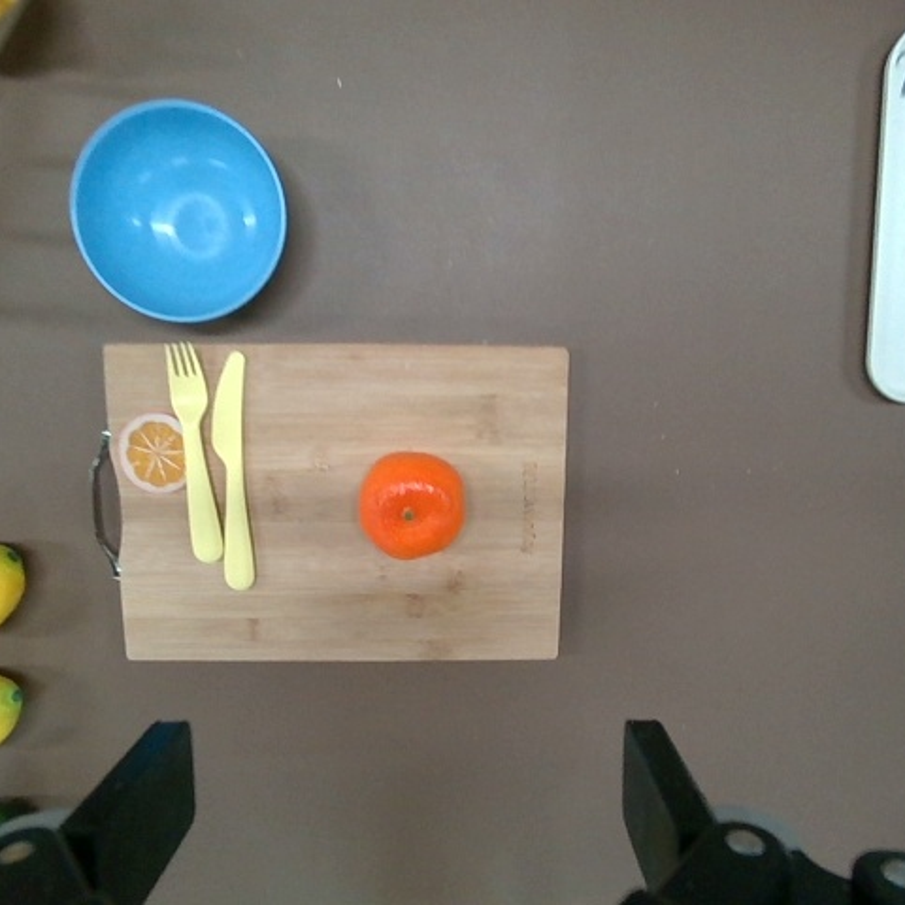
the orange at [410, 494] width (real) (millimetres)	71
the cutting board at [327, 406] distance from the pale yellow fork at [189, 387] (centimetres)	9.7
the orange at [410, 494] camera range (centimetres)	48.1
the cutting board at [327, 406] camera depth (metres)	0.526
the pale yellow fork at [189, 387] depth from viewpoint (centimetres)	51.5
